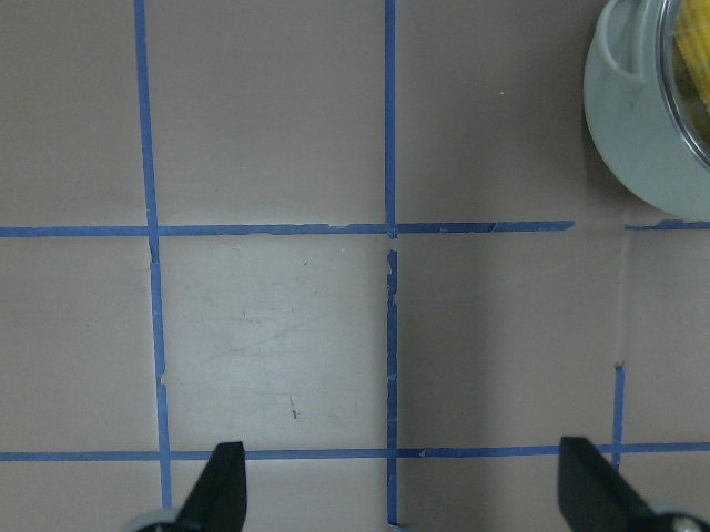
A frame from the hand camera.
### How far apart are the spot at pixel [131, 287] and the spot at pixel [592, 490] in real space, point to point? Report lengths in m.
0.499 m

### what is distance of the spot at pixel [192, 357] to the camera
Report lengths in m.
0.538 m

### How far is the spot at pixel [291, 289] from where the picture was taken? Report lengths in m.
0.531 m

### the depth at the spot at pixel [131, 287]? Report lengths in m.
0.529 m

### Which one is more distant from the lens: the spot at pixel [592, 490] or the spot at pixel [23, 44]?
the spot at pixel [23, 44]

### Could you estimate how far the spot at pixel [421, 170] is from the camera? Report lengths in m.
0.517 m

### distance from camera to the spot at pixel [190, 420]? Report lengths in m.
0.547 m

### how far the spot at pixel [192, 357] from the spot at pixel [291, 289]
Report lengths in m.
0.126 m

